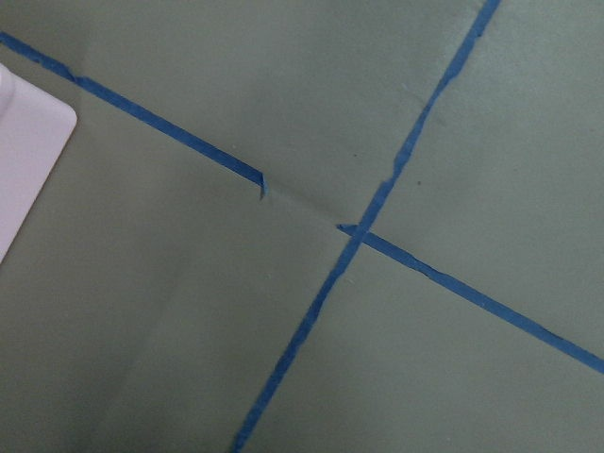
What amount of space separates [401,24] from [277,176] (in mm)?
153

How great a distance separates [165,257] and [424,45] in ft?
0.868

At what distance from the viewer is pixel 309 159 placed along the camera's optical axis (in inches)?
13.63

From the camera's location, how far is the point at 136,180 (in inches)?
13.93

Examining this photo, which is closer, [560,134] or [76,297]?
[560,134]

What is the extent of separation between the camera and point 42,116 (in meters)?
0.303

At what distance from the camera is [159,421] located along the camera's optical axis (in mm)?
357

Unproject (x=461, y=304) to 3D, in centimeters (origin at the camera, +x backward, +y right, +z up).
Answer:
(-34.3, 12.5, -6.2)

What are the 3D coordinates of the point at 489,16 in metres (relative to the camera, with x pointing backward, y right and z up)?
(-0.337, 0.144, 0.161)

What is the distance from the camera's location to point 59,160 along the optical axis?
0.356 m

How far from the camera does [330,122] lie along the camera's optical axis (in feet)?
1.131

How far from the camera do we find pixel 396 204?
344mm

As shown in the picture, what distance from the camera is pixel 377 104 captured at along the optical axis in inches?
13.48

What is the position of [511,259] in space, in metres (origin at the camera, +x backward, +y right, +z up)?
(-0.340, 0.162, -0.027)

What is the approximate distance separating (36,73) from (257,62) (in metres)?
0.182

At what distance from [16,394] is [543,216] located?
0.452m

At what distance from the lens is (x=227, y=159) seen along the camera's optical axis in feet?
1.147

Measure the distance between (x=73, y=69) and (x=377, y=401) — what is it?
14.30 inches
